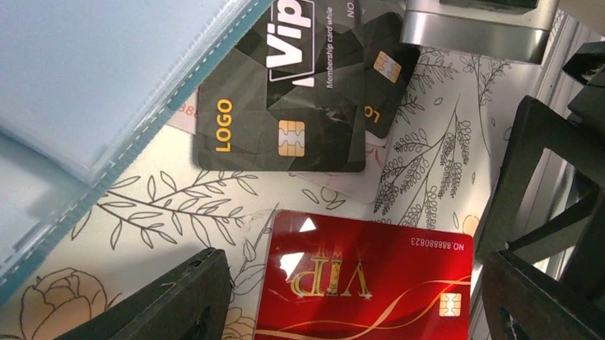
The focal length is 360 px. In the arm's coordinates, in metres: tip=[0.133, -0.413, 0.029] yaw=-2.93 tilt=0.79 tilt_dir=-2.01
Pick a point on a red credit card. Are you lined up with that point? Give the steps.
Red credit card: pixel (367, 280)
Spot straight below the gripper: (321, 259)
Offset right in the image ≈ 0.018 m
Offset up in the image ≈ -0.008 m
Image right, in the arm's axes = (cos(yaw), sin(yaw)) = (cos(-2.93), sin(-2.93)) = (-0.978, -0.210)
Image up, in the arm's axes = (-sin(yaw), cos(yaw)) = (0.210, -0.978)
Move = offset right × image right + offset up × image up = 0.018 × (-0.978, -0.210) + (-0.008) × (0.210, -0.978) = (-0.019, 0.004) m
Goal = tip + move = (0.133, -0.413) + (-0.019, 0.004) = (0.114, -0.409) m
Distance to move = √((-0.019)² + 0.004²) = 0.019 m
Lined up (within 0.02 m)? 0.019 < 0.02, so yes
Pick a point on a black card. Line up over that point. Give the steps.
Black card: pixel (282, 121)
Spot straight below the gripper: (321, 259)
Offset right in the image ≈ -0.015 m
Offset up in the image ≈ 0.043 m
Image right, in the arm's axes = (cos(yaw), sin(yaw)) = (cos(-2.93), sin(-2.93)) = (-0.978, -0.210)
Image up, in the arm's axes = (-sin(yaw), cos(yaw)) = (0.210, -0.978)
Move = offset right × image right + offset up × image up = -0.015 × (-0.978, -0.210) + 0.043 × (0.210, -0.978) = (0.024, -0.039) m
Goal = tip + move = (0.133, -0.413) + (0.024, -0.039) = (0.157, -0.452) m
Distance to move = √(0.024² + (-0.039)²) = 0.046 m
Lined up before moving (within 0.02 m)? 0.046 ≥ 0.02, so no
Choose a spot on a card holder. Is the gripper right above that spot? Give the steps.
Card holder: pixel (127, 16)
Spot straight below the gripper: (321, 259)
Offset right in the image ≈ -0.057 m
Offset up in the image ≈ 0.057 m
Image right, in the arm's axes = (cos(yaw), sin(yaw)) = (cos(-2.93), sin(-2.93)) = (-0.978, -0.210)
Image up, in the arm's axes = (-sin(yaw), cos(yaw)) = (0.210, -0.978)
Move = offset right × image right + offset up × image up = -0.057 × (-0.978, -0.210) + 0.057 × (0.210, -0.978) = (0.068, -0.044) m
Goal = tip + move = (0.133, -0.413) + (0.068, -0.044) = (0.201, -0.457) m
Distance to move = √(0.068² + (-0.044)²) = 0.081 m
Lined up (within 0.02 m)? 0.081 ≥ 0.02, so no
